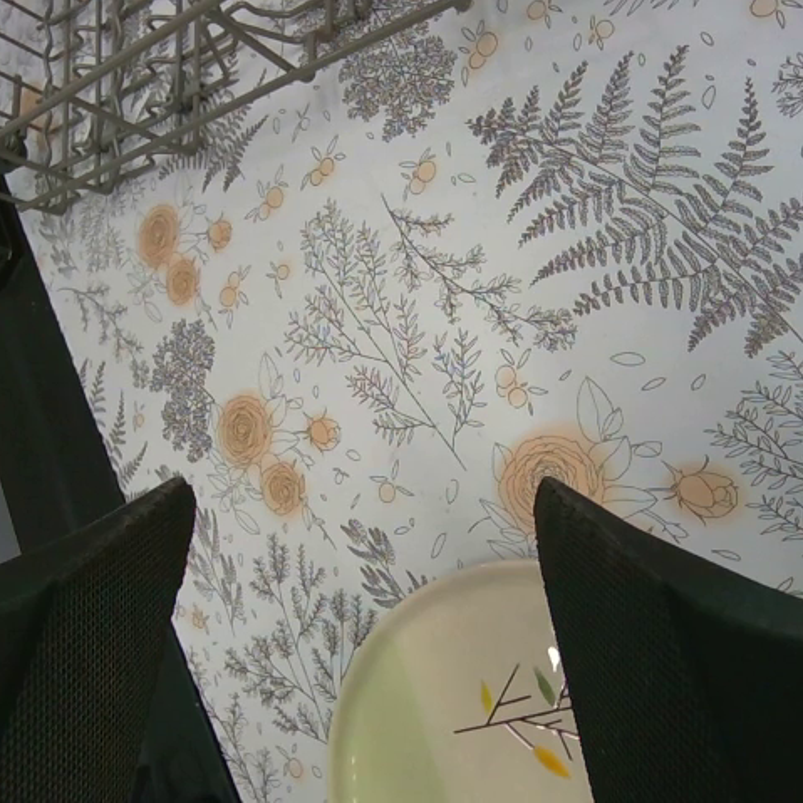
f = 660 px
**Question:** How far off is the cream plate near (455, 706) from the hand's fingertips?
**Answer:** That's about 0.165 metres.

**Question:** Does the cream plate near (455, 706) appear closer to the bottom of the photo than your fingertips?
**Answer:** Yes.

